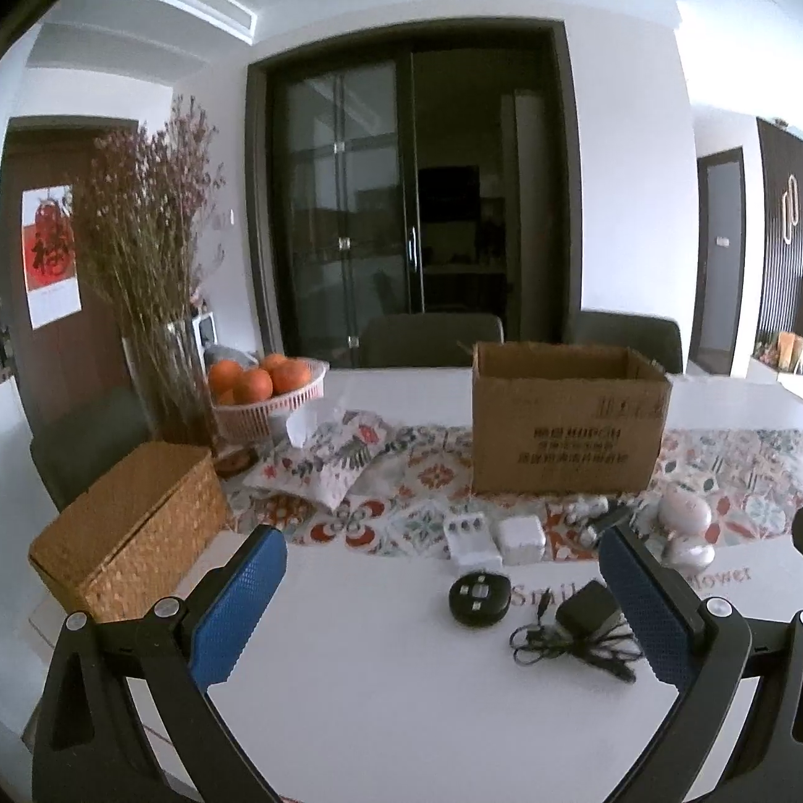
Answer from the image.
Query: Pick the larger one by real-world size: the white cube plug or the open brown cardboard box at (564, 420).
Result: open brown cardboard box
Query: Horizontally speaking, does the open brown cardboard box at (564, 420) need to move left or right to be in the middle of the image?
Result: left
